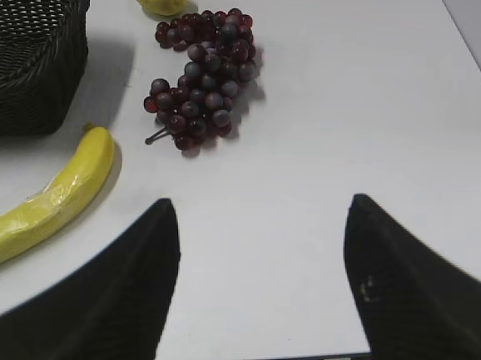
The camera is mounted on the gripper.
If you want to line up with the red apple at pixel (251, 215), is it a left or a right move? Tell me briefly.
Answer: There isn't a red apple in this view.
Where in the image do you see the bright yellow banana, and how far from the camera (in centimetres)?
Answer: (58, 194), 36.4 centimetres
